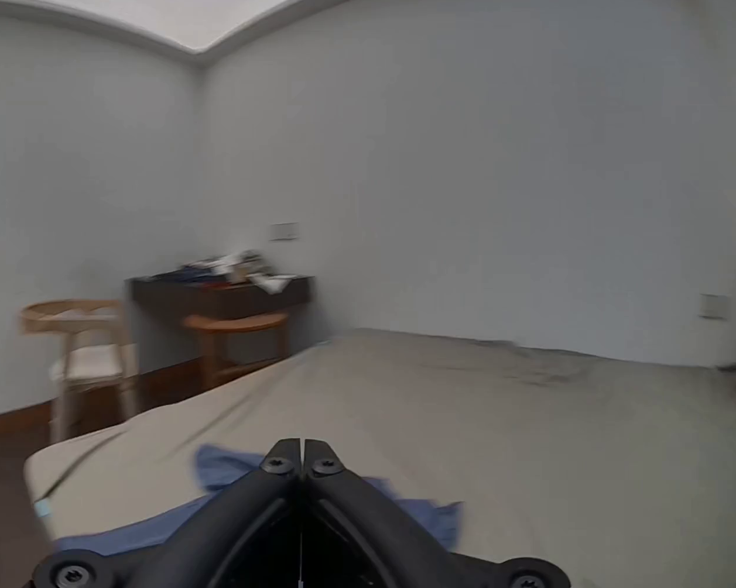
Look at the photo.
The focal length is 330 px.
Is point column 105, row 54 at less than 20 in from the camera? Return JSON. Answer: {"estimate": false}
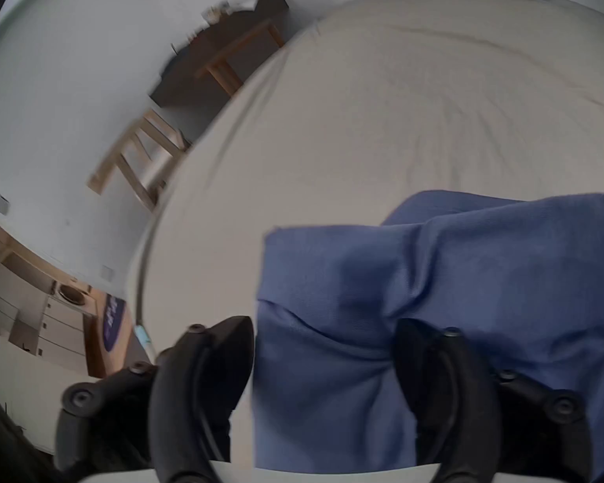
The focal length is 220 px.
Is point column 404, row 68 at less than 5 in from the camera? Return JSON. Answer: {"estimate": false}
